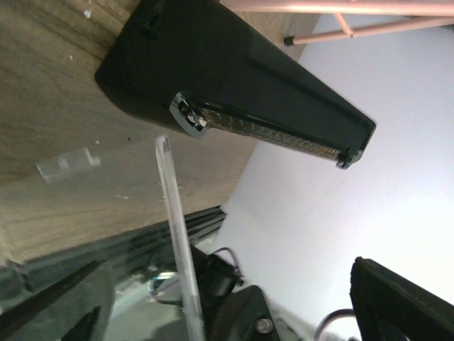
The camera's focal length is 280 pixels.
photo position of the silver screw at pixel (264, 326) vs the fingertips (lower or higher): lower
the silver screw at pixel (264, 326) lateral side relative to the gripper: right
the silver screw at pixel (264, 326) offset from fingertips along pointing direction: 3.0 cm
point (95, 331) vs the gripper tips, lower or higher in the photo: lower
